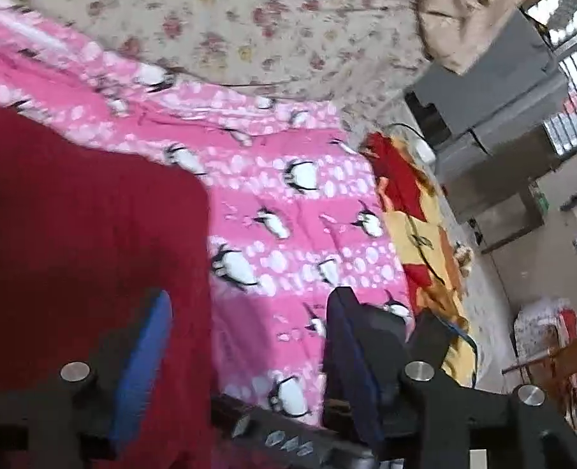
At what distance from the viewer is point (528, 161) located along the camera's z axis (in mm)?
2472

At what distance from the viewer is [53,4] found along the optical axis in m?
0.267

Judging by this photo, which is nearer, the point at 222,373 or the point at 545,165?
the point at 222,373

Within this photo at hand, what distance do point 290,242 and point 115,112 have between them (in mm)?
257

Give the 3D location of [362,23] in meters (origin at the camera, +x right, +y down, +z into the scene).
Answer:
(0.137, -0.361, 0.605)

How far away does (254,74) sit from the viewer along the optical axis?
497 millimetres

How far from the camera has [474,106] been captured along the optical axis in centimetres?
100.9

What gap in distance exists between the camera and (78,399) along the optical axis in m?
0.070

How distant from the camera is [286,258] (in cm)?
45.7

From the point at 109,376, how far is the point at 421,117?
992mm

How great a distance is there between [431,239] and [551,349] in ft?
12.223

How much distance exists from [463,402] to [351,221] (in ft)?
1.608

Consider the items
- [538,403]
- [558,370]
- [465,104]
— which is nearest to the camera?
[538,403]

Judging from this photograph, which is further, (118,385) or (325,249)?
(325,249)

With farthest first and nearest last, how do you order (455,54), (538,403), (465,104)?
1. (465,104)
2. (455,54)
3. (538,403)

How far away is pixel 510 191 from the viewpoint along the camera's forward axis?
264.3 centimetres

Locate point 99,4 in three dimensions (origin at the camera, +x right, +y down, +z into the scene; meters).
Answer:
(-0.184, -0.224, 0.305)

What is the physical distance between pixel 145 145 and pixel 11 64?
0.552ft

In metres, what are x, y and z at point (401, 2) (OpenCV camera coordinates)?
(0.225, -0.430, 0.627)

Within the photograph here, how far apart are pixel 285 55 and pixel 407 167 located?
0.324m

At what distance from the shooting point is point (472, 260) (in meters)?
0.720

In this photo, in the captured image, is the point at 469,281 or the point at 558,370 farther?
the point at 558,370

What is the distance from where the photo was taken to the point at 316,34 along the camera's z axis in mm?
554
